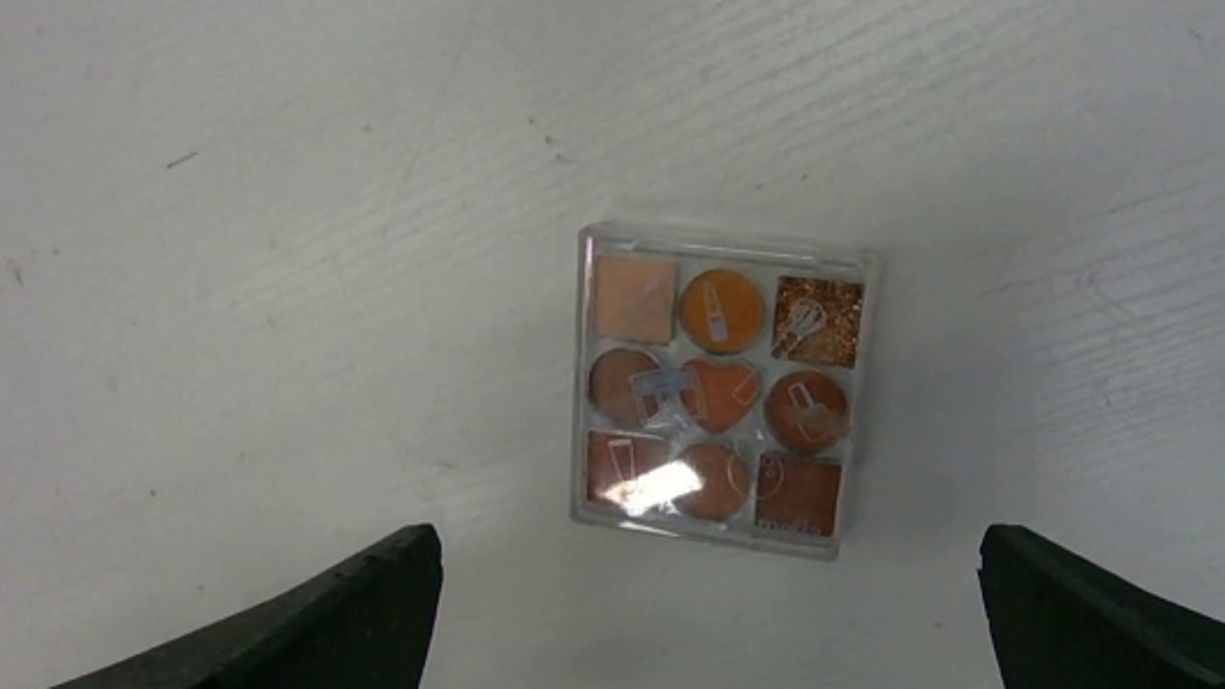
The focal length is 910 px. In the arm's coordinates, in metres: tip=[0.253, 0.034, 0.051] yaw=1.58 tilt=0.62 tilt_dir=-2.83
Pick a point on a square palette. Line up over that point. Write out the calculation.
Square palette: at (717, 343)
Going straight down, the gripper lands at: (761, 451)
Gap right in the image ≈ -0.010 m
Gap up in the image ≈ 0.024 m
Image right, in the arm's axes = (cos(yaw), sin(yaw)) = (cos(1.58), sin(1.58)) = (-0.009, 1.000)
Image up, in the arm's axes = (-sin(yaw), cos(yaw)) = (-1.000, -0.009)
Move = gap right · image right + gap up · image up = -0.010 · (-0.009, 1.000) + 0.024 · (-1.000, -0.009) = (-0.024, -0.010) m
New position = tip + move = (0.253, 0.034) + (-0.024, -0.010) = (0.229, 0.024) m
Length of the move = √((-0.024)² + (-0.010)²) = 0.026 m
Already lined up (within 0.02 m)? 0.026 ≥ 0.02, so no
